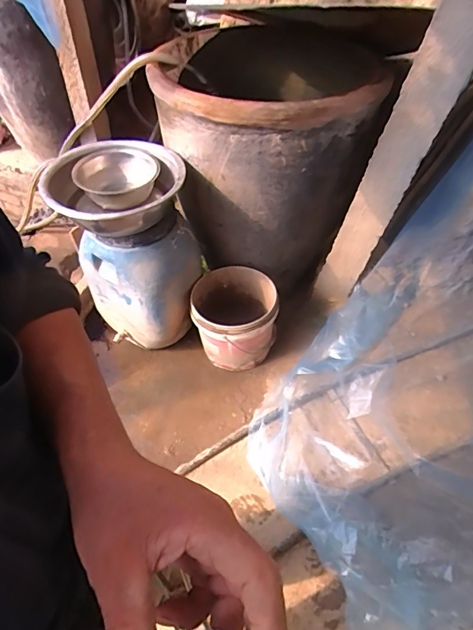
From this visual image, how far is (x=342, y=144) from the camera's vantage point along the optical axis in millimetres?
1283

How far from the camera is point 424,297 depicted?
1.639 m

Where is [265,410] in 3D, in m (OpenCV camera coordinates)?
(0.102, 0.332, 1.468)

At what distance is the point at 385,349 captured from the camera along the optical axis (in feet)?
4.877

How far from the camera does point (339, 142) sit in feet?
4.192

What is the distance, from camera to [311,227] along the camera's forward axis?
1.544 meters

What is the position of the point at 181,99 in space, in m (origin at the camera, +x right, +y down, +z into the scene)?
(-0.164, -0.647, 1.267)

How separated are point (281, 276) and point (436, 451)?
842mm

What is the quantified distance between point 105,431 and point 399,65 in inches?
69.28

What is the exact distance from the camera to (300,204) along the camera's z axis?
4.897 feet

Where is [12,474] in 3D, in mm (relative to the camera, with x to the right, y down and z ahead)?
(-141, 100, 265)

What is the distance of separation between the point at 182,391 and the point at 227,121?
0.962 meters

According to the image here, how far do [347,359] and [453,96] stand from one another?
0.867 metres

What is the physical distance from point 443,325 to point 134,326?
1.210m

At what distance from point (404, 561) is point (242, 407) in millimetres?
772

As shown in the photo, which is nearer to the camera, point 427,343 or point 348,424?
point 348,424

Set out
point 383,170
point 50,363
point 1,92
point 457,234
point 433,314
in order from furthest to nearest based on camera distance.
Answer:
point 1,92, point 433,314, point 457,234, point 383,170, point 50,363

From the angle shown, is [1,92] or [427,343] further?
[1,92]

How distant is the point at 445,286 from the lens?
1.625m

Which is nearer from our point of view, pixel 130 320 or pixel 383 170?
pixel 383 170

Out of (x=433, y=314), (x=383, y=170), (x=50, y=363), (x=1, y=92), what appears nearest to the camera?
(x=50, y=363)

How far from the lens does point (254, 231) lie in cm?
148.3

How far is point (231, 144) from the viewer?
125.4 cm
